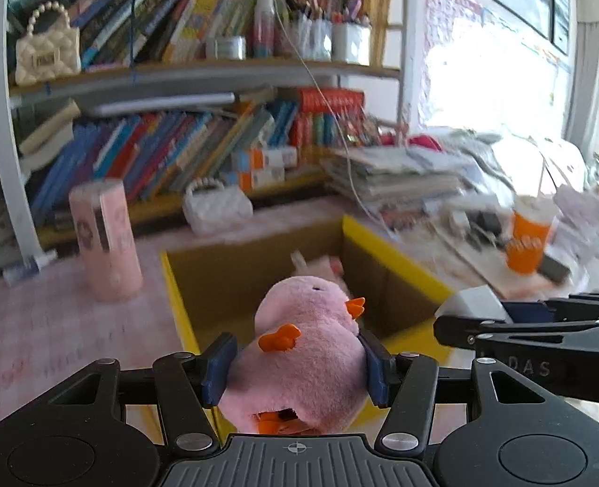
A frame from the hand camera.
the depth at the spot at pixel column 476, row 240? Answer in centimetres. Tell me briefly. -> Around 63.4 centimetres.
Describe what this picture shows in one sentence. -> A black gripper holds a pink plush toy in front of an open box on a cluttered desk, with shelves of books behind it.
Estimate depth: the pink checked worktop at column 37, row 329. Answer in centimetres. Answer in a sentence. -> I'd estimate 38.8 centimetres.
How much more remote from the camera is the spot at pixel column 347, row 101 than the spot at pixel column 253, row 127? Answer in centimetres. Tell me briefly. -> by 13.9 centimetres
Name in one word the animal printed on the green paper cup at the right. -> Orange (the cup is orange, not green, and no animal can be made out on it)
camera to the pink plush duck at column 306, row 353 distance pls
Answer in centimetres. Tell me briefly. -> 11.1 centimetres, roughly.
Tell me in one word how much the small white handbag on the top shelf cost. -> Unknown
